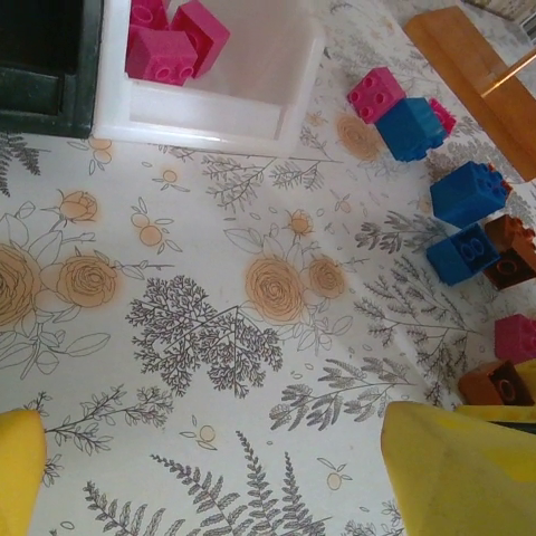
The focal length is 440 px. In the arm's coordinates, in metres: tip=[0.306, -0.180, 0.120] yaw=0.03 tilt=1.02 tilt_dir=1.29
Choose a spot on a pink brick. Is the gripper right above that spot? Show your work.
Pink brick: at (522, 341)
Going straight down, the gripper lands at: (102, 463)
Error right in the image ≈ 0.281 m
Error up in the image ≈ 0.083 m
Image right, in the arm's axes = (cos(yaw), sin(yaw)) = (cos(0.03), sin(0.03)) = (1.000, 0.030)
Image up, in the arm's axes = (-sin(yaw), cos(yaw)) = (-0.030, 1.000)
Move = error right · image right + error up · image up = 0.281 · (1.000, 0.030) + 0.083 · (-0.030, 1.000) = (0.279, 0.091) m
Goal = tip + move = (0.306, -0.180) + (0.279, 0.091) = (0.585, -0.089) m
Length of the move = √(0.279² + 0.091²) = 0.293 m
Lined up (within 0.02 m)? 0.293 ≥ 0.02, so no
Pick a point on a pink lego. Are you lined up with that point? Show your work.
Pink lego: at (377, 92)
Going straight down, the gripper lands at: (102, 463)
Error right in the image ≈ 0.182 m
Error up in the image ≈ 0.271 m
Image right, in the arm's axes = (cos(yaw), sin(yaw)) = (cos(0.03), sin(0.03)) = (1.000, 0.030)
Image up, in the arm's axes = (-sin(yaw), cos(yaw)) = (-0.030, 1.000)
Move = error right · image right + error up · image up = 0.182 · (1.000, 0.030) + 0.271 · (-0.030, 1.000) = (0.174, 0.276) m
Goal = tip + move = (0.306, -0.180) + (0.174, 0.276) = (0.480, 0.096) m
Length of the move = √(0.174² + 0.276²) = 0.326 m
Lined up (within 0.02 m)? 0.326 ≥ 0.02, so no
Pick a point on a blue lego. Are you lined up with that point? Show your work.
Blue lego: at (410, 128)
Going straight down, the gripper lands at: (102, 463)
Error right in the image ≈ 0.211 m
Error up in the image ≈ 0.246 m
Image right, in the arm's axes = (cos(yaw), sin(yaw)) = (cos(0.03), sin(0.03)) = (1.000, 0.030)
Image up, in the arm's axes = (-sin(yaw), cos(yaw)) = (-0.030, 1.000)
Move = error right · image right + error up · image up = 0.211 · (1.000, 0.030) + 0.246 · (-0.030, 1.000) = (0.204, 0.252) m
Goal = tip + move = (0.306, -0.180) + (0.204, 0.252) = (0.510, 0.072) m
Length of the move = √(0.204² + 0.252²) = 0.324 m
Lined up (within 0.02 m)? 0.324 ≥ 0.02, so no
